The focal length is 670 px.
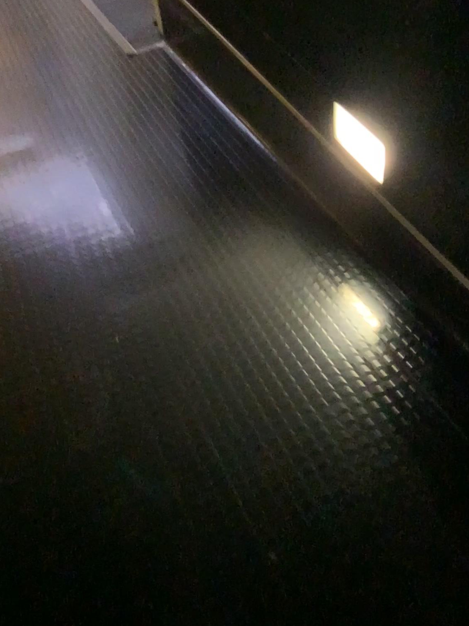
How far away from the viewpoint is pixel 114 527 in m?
1.40

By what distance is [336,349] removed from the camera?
1.67m

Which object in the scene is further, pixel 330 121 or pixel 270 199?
pixel 270 199

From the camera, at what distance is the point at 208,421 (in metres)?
1.56

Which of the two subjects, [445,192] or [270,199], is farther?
[270,199]

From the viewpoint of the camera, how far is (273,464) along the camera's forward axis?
1.45 m

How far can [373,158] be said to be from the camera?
5.66ft

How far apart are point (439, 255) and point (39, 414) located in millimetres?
1035

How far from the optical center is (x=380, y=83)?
1.53 m

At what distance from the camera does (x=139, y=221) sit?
7.21 ft

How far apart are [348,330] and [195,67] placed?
165 cm

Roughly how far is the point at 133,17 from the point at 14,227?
2194 millimetres

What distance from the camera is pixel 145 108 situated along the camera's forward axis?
278 cm

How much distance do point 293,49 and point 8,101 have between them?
1.62 metres

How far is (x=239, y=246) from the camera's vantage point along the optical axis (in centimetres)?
202

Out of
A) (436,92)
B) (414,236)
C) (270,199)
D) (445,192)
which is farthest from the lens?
(270,199)

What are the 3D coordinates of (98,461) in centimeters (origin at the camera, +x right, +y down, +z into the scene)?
(-31, 34, 152)

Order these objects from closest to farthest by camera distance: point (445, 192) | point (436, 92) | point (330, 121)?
point (436, 92)
point (445, 192)
point (330, 121)

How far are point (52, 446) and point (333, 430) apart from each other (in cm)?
65

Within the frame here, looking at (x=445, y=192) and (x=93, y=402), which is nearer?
(x=445, y=192)

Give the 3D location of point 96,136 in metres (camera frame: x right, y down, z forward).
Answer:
(-0.55, -0.70, 2.66)

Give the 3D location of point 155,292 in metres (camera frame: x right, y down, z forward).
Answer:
(-0.23, -0.06, 1.92)

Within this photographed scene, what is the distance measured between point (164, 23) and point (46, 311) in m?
1.81
